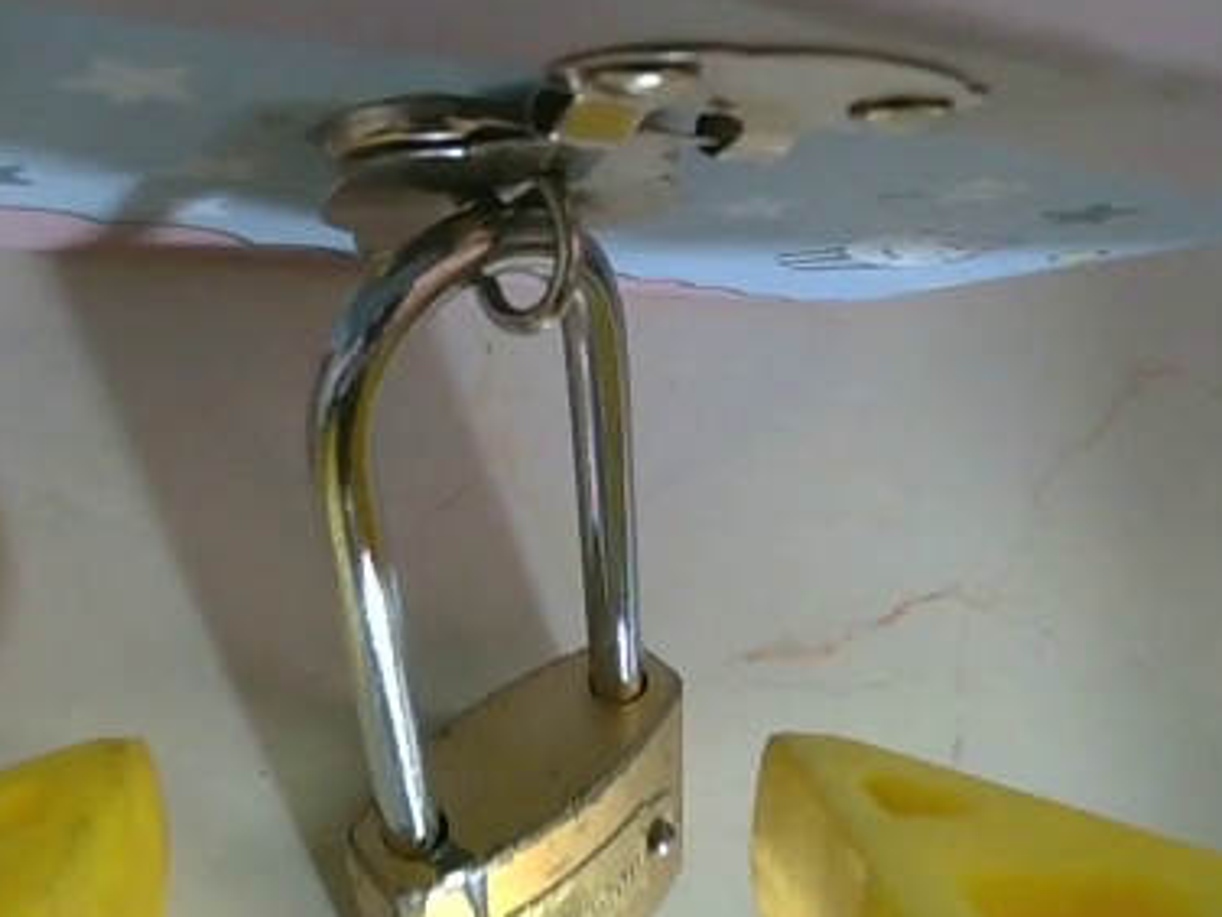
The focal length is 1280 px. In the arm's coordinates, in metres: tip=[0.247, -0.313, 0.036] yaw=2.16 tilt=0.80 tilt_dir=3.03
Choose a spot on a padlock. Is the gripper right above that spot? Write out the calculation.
Padlock: pixel (518, 866)
Where the gripper would land: (443, 797)
Gap right in the picture ≈ 0.005 m
Gap up in the picture ≈ -0.006 m
Picture right, in the arm's axes = (cos(yaw), sin(yaw)) = (cos(2.16), sin(2.16)) = (-0.556, 0.831)
Picture up, in the arm's axes = (-sin(yaw), cos(yaw)) = (-0.831, -0.556)
Move = gap right × picture right + gap up × picture up = 0.005 × (-0.556, 0.831) + (-0.006) × (-0.831, -0.556) = (0.002, 0.007) m
Target = tip + move = (0.247, -0.313) + (0.002, 0.007) = (0.249, -0.306) m
Distance to move = √(0.002² + 0.007²) = 0.007 m
Lined up (within 0.02 m)? 0.007 < 0.02, so yes
